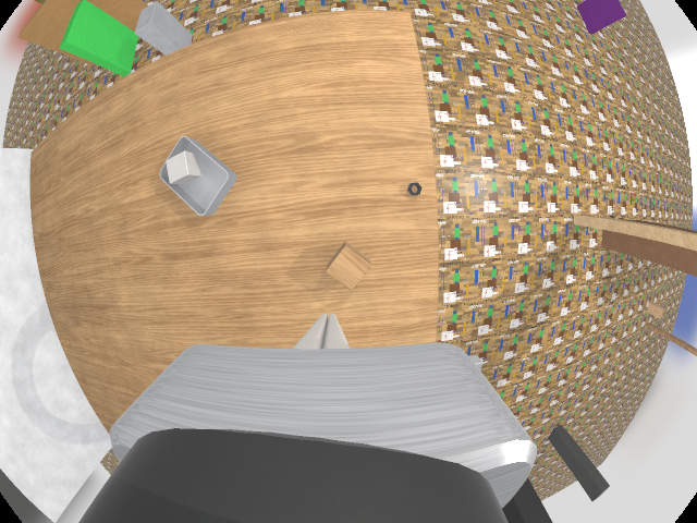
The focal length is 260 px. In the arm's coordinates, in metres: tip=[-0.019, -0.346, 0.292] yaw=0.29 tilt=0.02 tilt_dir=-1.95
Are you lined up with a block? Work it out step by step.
Block: at (349, 266)
Where the gripper would land: (341, 244)
Error right in the image ≈ 0.012 m
Error up in the image ≈ -0.024 m
Image right, in the arm's axes = (cos(yaw), sin(yaw)) = (cos(0.29), sin(0.29)) = (0.958, 0.286)
Image up, in the arm's axes = (-sin(yaw), cos(yaw)) = (-0.286, 0.958)
Move = error right × image right + error up × image up = 0.012 × (0.958, 0.286) + (-0.024) × (-0.286, 0.958) = (0.018, -0.020) m
Goal = tip + move = (-0.019, -0.346) + (0.018, -0.020) = (-0.001, -0.366) m
Length of the move = √(0.018² + (-0.020)²) = 0.027 m
Lined up (within 0.02 m)? 0.027 ≥ 0.02, so no
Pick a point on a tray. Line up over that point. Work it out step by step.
Tray: at (205, 183)
Where the gripper would land: (341, 244)
Error right in the image ≈ -0.228 m
Error up in the image ≈ 0.113 m
Image right, in the arm's axes = (cos(yaw), sin(yaw)) = (cos(0.29), sin(0.29)) = (0.958, 0.286)
Image up, in the arm's axes = (-sin(yaw), cos(yaw)) = (-0.286, 0.958)
Move = error right × image right + error up × image up = -0.228 × (0.958, 0.286) + 0.113 × (-0.286, 0.958) = (-0.251, 0.043) m
Goal = tip + move = (-0.019, -0.346) + (-0.251, 0.043) = (-0.270, -0.303) m
Length of the move = √((-0.251)² + 0.043²) = 0.255 m
Lined up before the move (within 0.02 m)? 0.255 ≥ 0.02, so no
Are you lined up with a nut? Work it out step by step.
Nut: at (418, 189)
Where the gripper would land: (341, 244)
Error right in the image ≈ 0.122 m
Error up in the image ≈ 0.086 m
Image right, in the arm's axes = (cos(yaw), sin(yaw)) = (cos(0.29), sin(0.29)) = (0.958, 0.286)
Image up, in the arm's axes = (-sin(yaw), cos(yaw)) = (-0.286, 0.958)
Move = error right × image right + error up × image up = 0.122 × (0.958, 0.286) + 0.086 × (-0.286, 0.958) = (0.092, 0.117) m
Goal = tip + move = (-0.019, -0.346) + (0.092, 0.117) = (0.073, -0.229) m
Length of the move = √(0.092² + 0.117²) = 0.149 m
Lined up (within 0.02 m)? 0.149 ≥ 0.02, so no
